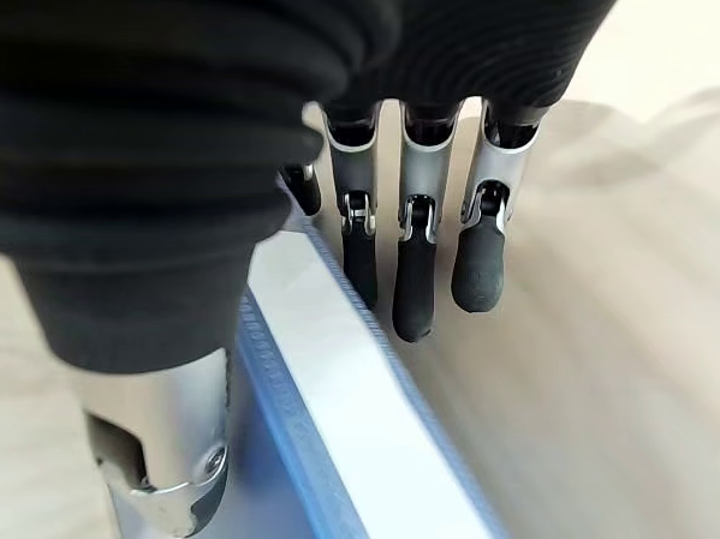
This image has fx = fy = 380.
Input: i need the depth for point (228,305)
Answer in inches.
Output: approximately 2.5in
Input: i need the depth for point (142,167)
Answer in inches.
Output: approximately 1.7in
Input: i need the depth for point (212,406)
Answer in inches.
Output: approximately 2.9in
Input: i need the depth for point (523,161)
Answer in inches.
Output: approximately 5.3in
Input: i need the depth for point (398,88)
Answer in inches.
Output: approximately 3.4in
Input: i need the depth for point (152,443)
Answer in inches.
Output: approximately 2.8in
